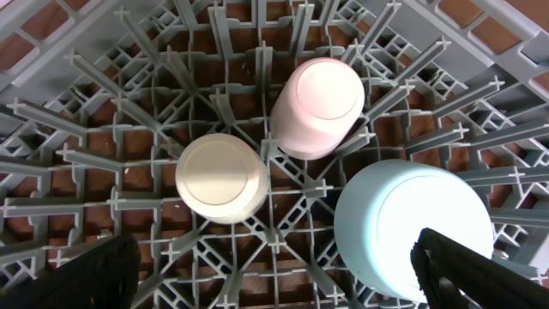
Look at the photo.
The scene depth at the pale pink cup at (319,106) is 20.1 centimetres.
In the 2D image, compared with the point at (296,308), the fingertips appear higher.
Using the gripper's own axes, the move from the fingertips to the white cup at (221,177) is 3.4 centimetres to the left, 2.2 centimetres down and 9.2 centimetres forward.
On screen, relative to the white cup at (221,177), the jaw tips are lower.
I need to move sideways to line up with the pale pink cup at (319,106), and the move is 3.4 centimetres to the right.
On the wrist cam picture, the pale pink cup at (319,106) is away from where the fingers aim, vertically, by 1.8 centimetres up.
